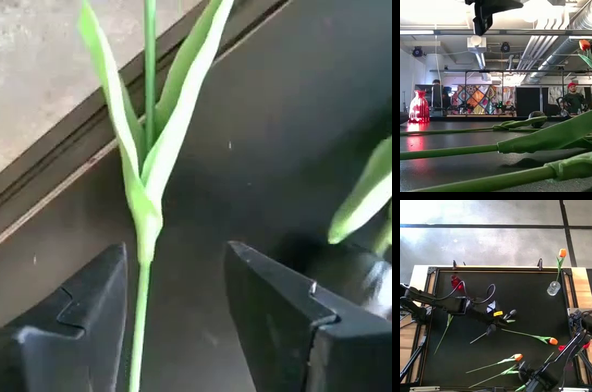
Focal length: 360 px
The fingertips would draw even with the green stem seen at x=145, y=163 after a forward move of 3 centimetres.
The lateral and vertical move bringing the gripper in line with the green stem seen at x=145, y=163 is 1 centimetre left and 2 centimetres up.
